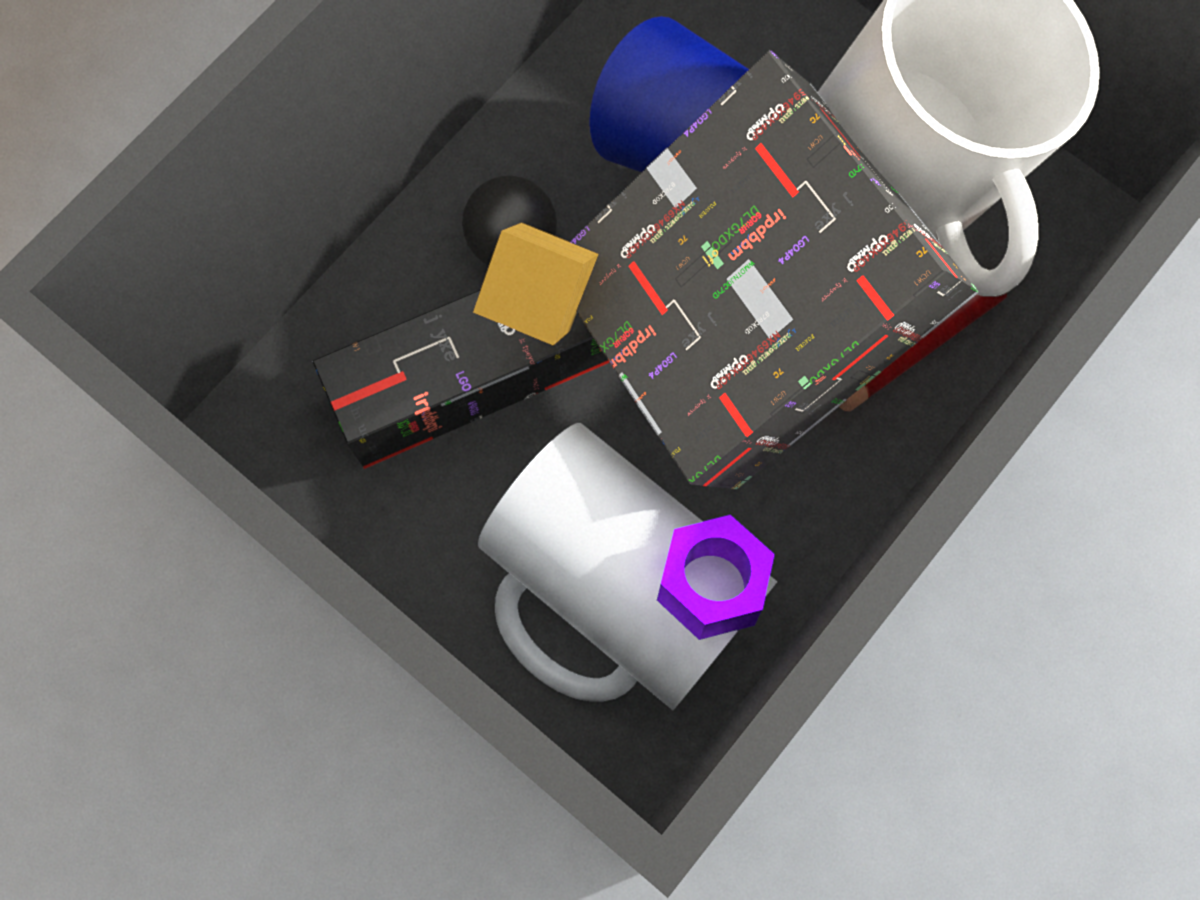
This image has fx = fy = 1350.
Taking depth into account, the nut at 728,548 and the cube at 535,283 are 124 millimetres apart.
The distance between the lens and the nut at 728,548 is 511 millimetres.
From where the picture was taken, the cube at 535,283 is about 501 millimetres away.
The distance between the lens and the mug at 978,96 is 560 millimetres.
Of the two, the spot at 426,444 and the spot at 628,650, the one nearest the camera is the spot at 628,650.
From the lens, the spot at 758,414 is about 488 millimetres away.
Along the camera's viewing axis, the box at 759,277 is 492 millimetres out.
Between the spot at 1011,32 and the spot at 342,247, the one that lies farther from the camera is the spot at 342,247.
